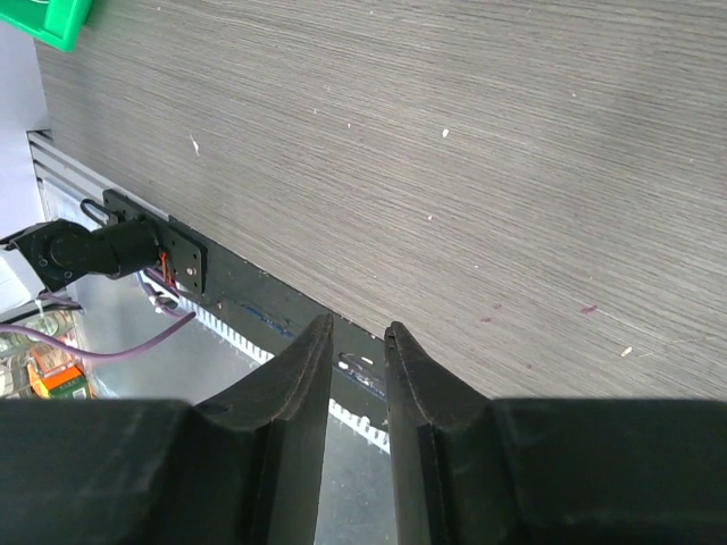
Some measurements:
### Range to the surface at column 426, row 467? No need to be exact. Write numbers in words.
Fifty-three millimetres.

### Is the surface at column 353, row 400 more remote from the camera than the surface at column 551, row 207? Answer yes or no.
Yes.

### Give me the direct distance from the surface at column 265, row 357 to the surface at column 88, row 383. No need to be exact. Write numbers in words.
Six hundred thirty-six millimetres.

### Relative to the surface at column 182, row 175, how far back does the surface at column 88, row 383 sit? No need to be exact. Write numbers in words.
Four hundred thirty-eight millimetres.

### the surface at column 370, row 329 further from lens than the surface at column 265, row 357
Answer yes or no.
No.

### How much distance lies between the surface at column 182, row 175 and the surface at column 370, row 329, point to point? No need to be exact. Write numbers in words.
Two hundred seventy-three millimetres.

